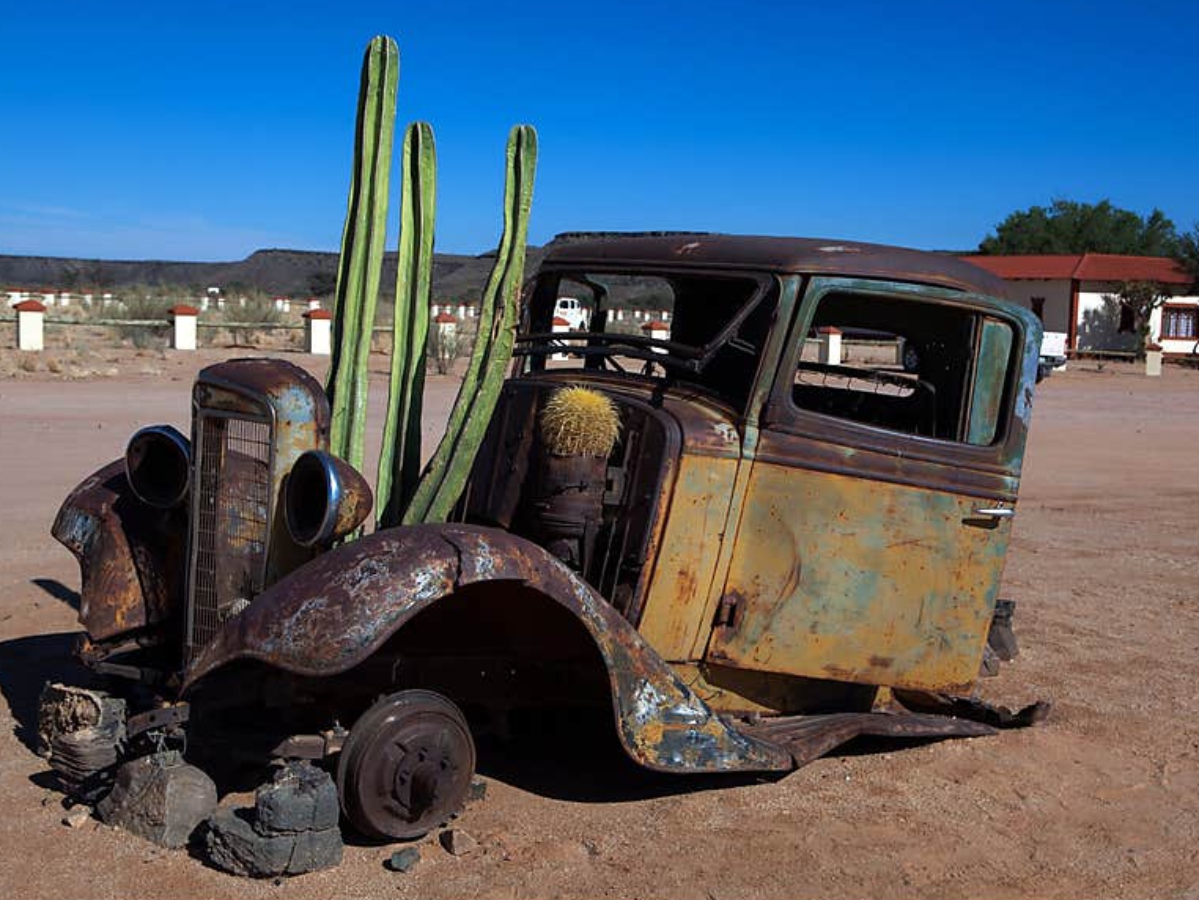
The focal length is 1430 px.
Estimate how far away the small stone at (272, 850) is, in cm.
403.1
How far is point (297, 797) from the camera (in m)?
4.055
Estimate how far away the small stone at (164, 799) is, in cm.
429.3
